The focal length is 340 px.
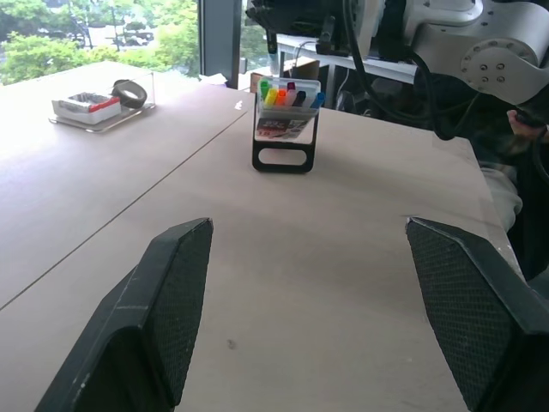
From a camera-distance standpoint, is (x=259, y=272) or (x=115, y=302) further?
(x=259, y=272)

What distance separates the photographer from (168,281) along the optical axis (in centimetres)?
6.7

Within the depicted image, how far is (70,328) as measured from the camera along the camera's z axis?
227 mm

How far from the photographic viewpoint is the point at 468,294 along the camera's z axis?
0.070 meters

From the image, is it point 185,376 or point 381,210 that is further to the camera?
point 381,210

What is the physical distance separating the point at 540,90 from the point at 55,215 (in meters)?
0.424

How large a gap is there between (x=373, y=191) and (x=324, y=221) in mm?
96

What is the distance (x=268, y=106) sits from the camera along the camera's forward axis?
1.182ft

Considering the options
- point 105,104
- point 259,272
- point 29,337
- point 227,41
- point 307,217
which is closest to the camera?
point 29,337

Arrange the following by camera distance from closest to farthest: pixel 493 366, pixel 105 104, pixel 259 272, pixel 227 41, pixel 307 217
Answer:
pixel 493 366 → pixel 259 272 → pixel 307 217 → pixel 105 104 → pixel 227 41

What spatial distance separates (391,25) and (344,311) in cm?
22.1

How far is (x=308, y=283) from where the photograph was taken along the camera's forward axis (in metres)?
0.276

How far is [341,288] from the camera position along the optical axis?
10.82 inches

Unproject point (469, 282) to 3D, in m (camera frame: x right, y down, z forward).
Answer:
(0.041, 0.016, 0.070)

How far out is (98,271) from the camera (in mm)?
269

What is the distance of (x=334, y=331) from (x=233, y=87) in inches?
32.30

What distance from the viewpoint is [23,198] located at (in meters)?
0.335

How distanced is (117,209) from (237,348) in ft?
0.641

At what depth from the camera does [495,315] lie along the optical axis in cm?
6.2

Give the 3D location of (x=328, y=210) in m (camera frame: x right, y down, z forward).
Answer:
(0.059, 0.003, 0.368)

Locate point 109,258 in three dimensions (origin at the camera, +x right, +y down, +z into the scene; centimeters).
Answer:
(-13.8, 4.3, 28.1)

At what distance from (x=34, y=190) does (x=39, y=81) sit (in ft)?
1.212
